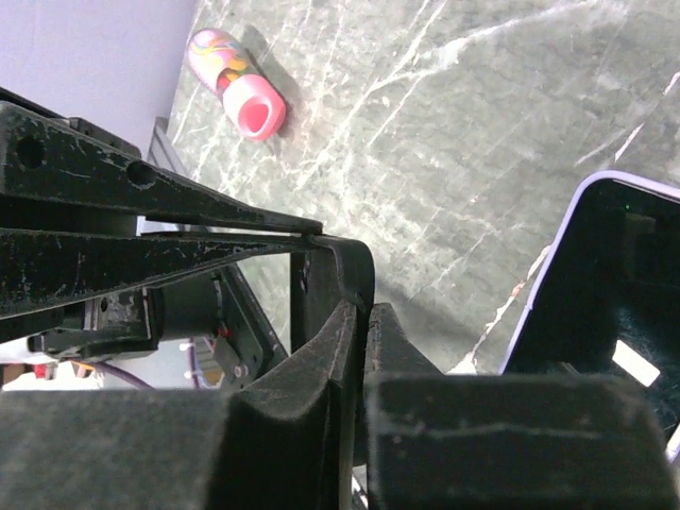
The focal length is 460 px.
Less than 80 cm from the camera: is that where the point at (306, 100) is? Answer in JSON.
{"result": true}
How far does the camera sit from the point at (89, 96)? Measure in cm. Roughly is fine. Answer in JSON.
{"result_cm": 58}
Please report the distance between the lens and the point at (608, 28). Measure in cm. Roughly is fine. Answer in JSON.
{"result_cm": 18}
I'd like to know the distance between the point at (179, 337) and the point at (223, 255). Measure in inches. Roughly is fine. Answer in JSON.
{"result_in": 12}
